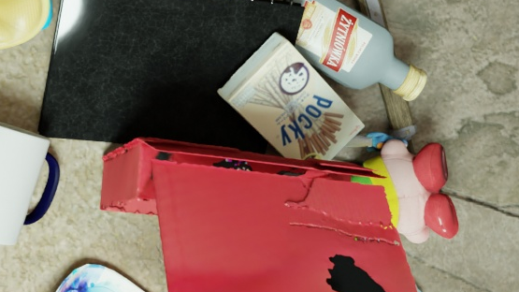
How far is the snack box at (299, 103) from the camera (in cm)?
84.3
